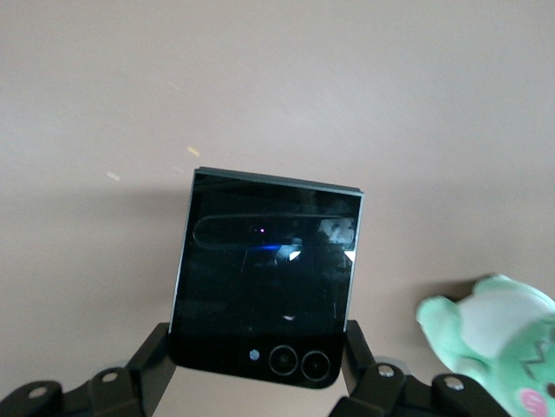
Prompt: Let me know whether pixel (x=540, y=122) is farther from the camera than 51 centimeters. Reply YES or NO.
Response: NO.

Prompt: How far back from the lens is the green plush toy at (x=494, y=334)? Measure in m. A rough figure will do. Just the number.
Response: 0.26

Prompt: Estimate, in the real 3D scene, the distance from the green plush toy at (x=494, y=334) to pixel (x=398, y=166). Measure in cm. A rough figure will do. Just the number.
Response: 16

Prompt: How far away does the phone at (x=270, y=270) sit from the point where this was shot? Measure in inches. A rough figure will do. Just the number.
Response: 5

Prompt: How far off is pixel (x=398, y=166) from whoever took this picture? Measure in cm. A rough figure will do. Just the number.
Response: 33

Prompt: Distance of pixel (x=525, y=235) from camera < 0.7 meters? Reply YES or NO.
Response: YES.

